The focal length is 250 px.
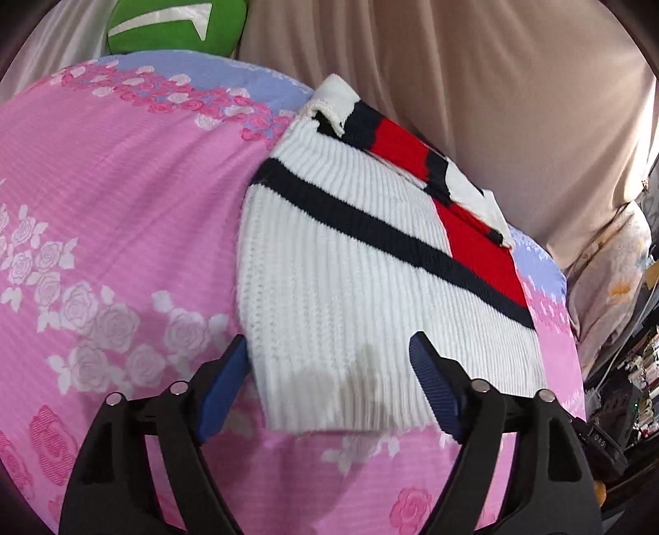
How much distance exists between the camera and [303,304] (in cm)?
14.1

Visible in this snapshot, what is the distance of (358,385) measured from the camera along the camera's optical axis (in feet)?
0.426

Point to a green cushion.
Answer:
(177, 24)

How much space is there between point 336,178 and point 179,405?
0.744ft

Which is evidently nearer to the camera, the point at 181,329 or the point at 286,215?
the point at 181,329

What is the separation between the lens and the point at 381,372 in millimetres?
141

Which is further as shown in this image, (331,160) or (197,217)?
(331,160)

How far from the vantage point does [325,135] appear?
0.919ft

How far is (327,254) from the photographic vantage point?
17.3 cm

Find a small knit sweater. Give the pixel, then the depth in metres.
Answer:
(342,272), 0.170 metres

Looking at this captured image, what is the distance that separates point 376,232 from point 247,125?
0.181 meters

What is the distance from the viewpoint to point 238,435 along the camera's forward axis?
0.090 metres

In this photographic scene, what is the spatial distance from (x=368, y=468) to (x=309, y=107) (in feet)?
1.214

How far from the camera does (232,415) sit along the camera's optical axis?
0.310 feet

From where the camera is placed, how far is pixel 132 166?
0.449ft

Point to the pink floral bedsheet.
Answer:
(102, 197)

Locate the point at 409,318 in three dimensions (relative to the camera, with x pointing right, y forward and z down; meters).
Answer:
(0.060, 0.178, 0.037)

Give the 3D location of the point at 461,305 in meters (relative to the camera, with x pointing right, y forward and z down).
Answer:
(0.133, 0.226, 0.037)

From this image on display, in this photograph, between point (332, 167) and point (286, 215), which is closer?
point (286, 215)

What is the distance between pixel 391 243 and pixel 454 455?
0.609 ft
